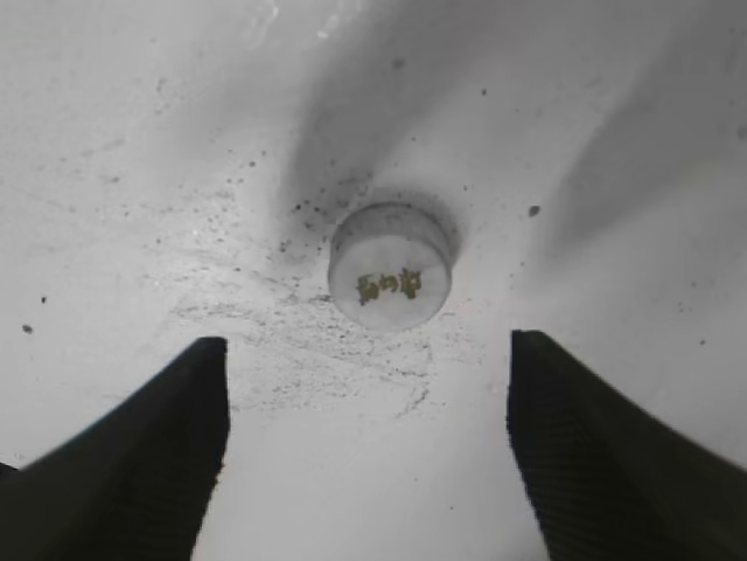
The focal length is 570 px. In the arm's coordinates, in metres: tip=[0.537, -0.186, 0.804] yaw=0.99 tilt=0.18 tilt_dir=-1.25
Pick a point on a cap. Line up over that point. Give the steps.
Cap: pixel (390, 265)
Spot straight below the gripper: (378, 322)
Gap right in the image ≈ 0.003 m
Gap up in the image ≈ 0.016 m
Image right, in the arm's axes = (cos(yaw), sin(yaw)) = (cos(0.99), sin(0.99)) = (0.549, 0.836)
Image up, in the arm's axes = (-sin(yaw), cos(yaw)) = (-0.836, 0.549)
Move = gap right × image right + gap up × image up = 0.003 × (0.549, 0.836) + 0.016 × (-0.836, 0.549) = (-0.012, 0.011) m
Goal = tip + move = (0.537, -0.186) + (-0.012, 0.011) = (0.525, -0.175) m
Length of the move = √((-0.012)² + 0.011²) = 0.016 m
Lined up before moving (within 0.02 m)? 0.016 < 0.02, so yes
